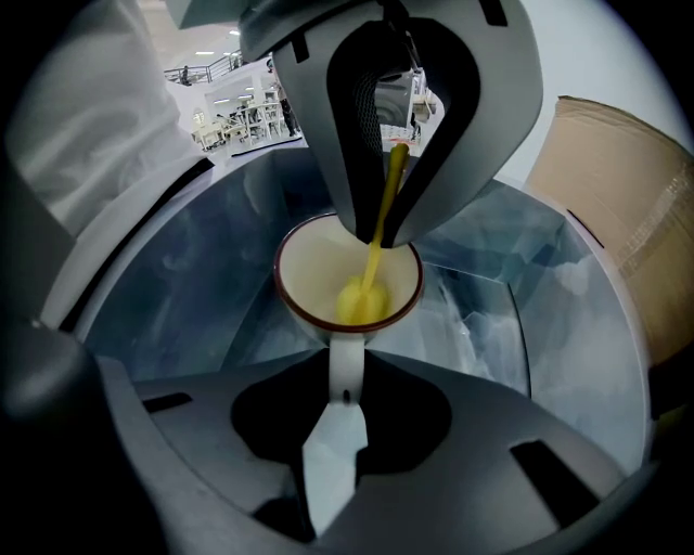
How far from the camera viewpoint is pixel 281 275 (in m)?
0.096

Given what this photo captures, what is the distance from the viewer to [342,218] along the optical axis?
82 mm

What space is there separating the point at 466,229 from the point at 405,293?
0.422 ft

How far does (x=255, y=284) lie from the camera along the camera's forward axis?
0.536 ft

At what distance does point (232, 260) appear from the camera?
12.5 centimetres

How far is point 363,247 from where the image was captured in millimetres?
121

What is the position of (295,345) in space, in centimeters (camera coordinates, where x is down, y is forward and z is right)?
(6.9, 14.3, -4.8)

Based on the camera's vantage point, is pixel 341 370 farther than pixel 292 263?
No

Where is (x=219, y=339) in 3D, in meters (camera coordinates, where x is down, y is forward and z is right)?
(0.060, 0.119, -0.114)

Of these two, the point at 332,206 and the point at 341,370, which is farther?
the point at 332,206

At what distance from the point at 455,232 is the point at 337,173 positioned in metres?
0.163

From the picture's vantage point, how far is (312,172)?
0.150 meters

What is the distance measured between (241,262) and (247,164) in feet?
0.289

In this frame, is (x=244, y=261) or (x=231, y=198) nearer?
(x=231, y=198)

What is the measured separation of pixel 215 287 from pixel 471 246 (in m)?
0.269

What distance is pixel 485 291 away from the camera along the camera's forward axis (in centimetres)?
18.9

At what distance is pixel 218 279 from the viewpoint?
11.2 centimetres

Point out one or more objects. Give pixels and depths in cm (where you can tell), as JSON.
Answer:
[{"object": "brown cardboard box", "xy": [607, 185]}, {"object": "cup", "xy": [309, 272], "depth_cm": 11.2}, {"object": "blue-grey basin", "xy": [521, 294]}]
